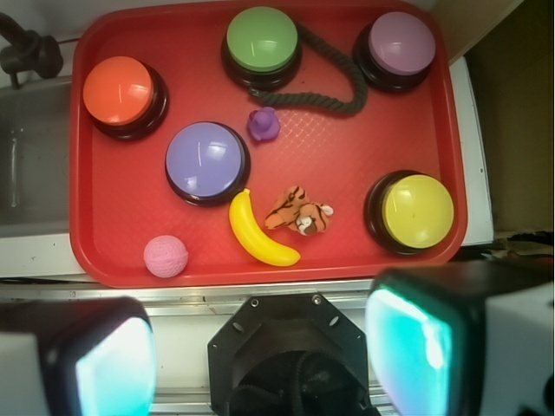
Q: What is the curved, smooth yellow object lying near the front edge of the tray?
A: It is a banana, most likely a toy one.
Q: I'd like the distance from the camera to point x=42, y=251. I need it in meters. Answer in a sentence.
A: The camera is 0.289 m from point x=42, y=251.
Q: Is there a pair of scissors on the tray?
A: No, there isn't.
Q: How far is the red tray at x=121, y=261 to the spot at x=263, y=125 in meters? Answer in a sentence.
A: They're about 0.199 m apart.
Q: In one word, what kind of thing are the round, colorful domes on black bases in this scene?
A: Buttons
Q: Let me know the depth of point x=485, y=255. I need it in meters. Answer in a sentence.
A: The camera is 0.304 m from point x=485, y=255.
Q: Checking: how far is point x=259, y=272 from my camera right now in meters? Tell me briefly.
A: Approximately 0.285 m.
